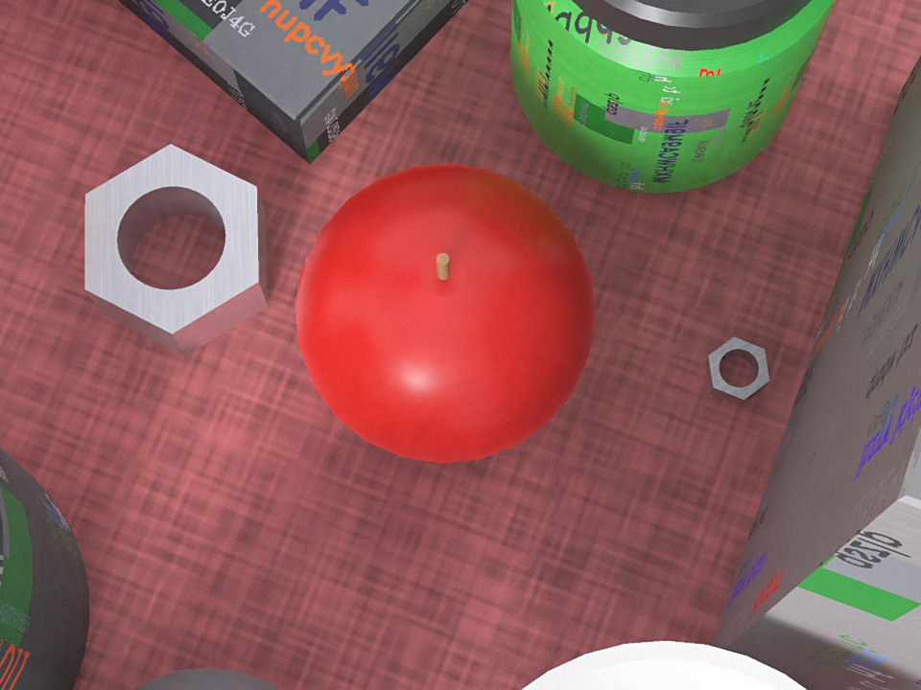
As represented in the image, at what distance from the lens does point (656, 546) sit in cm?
44.6

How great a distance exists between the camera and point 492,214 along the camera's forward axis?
16.06 inches

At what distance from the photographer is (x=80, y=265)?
1.522 feet

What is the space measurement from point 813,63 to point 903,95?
2.5cm

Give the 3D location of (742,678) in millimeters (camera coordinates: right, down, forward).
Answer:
(48, 58, 343)

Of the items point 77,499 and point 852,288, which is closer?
point 852,288

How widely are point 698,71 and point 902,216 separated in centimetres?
5.6

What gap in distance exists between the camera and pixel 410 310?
40.0 centimetres

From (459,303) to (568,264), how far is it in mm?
27

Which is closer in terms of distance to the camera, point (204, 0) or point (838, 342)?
point (838, 342)

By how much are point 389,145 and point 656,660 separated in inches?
6.75

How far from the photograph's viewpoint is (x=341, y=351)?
407 mm

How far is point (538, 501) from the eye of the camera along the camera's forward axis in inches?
17.68

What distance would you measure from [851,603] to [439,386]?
117mm

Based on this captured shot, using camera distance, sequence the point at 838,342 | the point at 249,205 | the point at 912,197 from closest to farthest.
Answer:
the point at 912,197 < the point at 838,342 < the point at 249,205

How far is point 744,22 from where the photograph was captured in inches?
14.86

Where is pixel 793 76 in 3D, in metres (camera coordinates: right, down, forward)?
(0.070, -0.057, 0.422)

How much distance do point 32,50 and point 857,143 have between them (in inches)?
7.78

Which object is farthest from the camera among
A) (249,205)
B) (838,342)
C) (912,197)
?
(249,205)

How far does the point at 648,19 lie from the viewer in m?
0.377

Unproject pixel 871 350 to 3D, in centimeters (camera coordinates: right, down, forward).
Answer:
(6.8, 0.1, 32.9)

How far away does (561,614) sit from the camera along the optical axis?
17.42 inches
